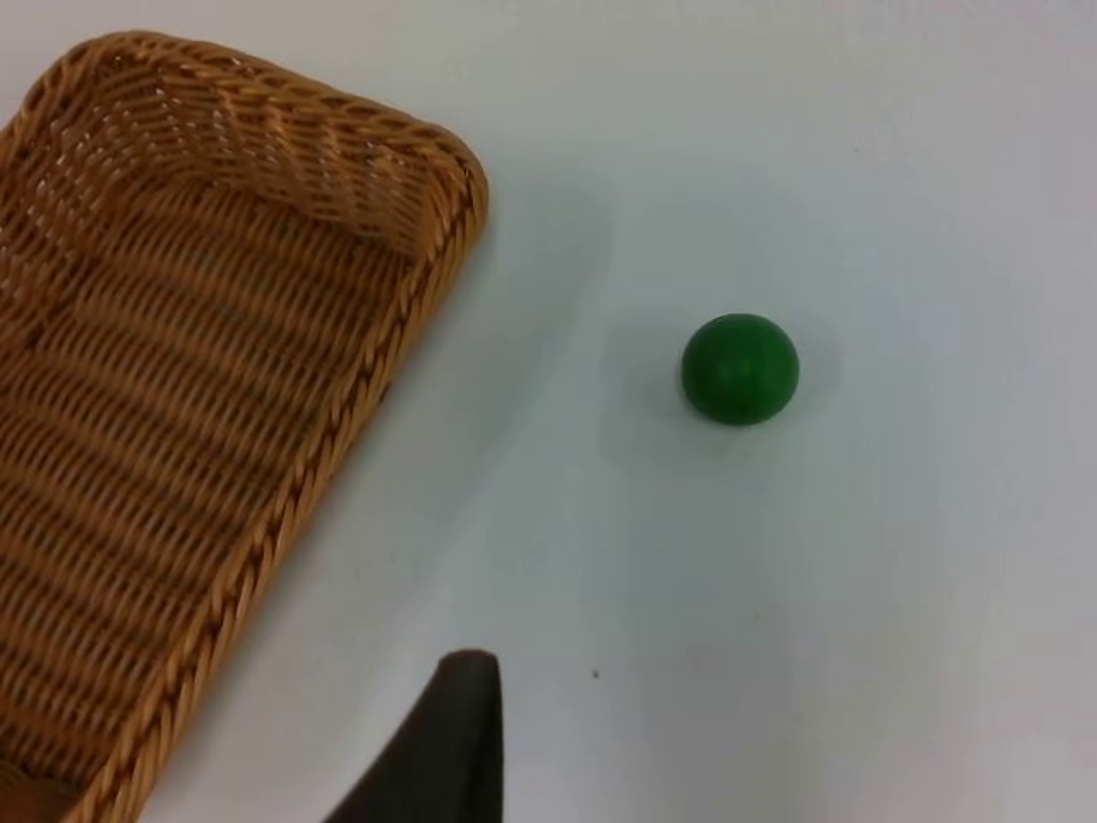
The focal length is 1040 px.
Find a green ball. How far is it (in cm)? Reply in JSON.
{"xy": [741, 367], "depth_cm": 38.2}
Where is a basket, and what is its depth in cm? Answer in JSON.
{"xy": [429, 223], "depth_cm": 39.5}
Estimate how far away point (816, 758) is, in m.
0.36
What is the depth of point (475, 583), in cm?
38.9
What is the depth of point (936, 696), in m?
0.37
